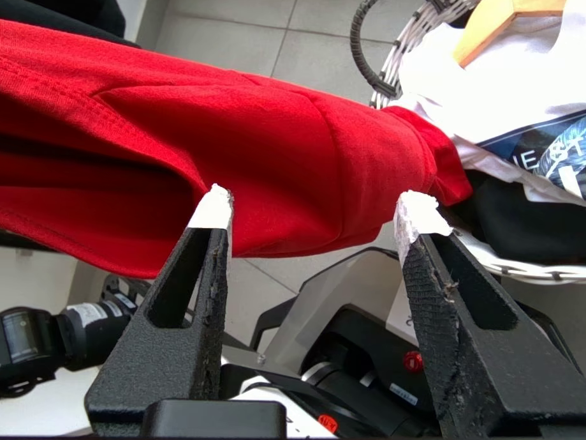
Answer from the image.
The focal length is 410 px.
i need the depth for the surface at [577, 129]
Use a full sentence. The range from the camera to the surface at [577, 129] is 38.8 cm.
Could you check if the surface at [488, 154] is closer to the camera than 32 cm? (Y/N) N
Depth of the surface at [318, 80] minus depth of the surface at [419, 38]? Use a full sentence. Seen from the camera, the surface at [318, 80] lies further off than the surface at [419, 38] by about 47.6 cm.
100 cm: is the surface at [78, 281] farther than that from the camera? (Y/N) Y
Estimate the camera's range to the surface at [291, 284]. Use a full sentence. The distance between the lens and the surface at [291, 284] is 102.9 cm.
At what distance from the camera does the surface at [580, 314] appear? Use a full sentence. The distance between the lens and the surface at [580, 314] is 66.0 cm.
